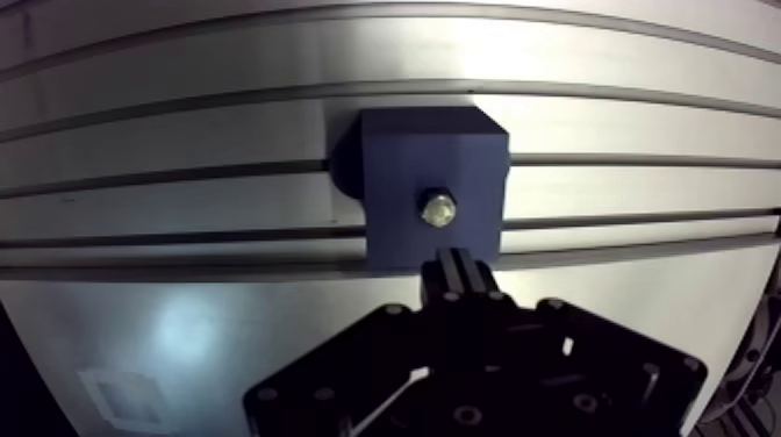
The real-world width of the bolt at x=437, y=202 is close to 0.7 in.
As far as I can tell, the bolt at x=437, y=202 is 8.7 in from the camera.
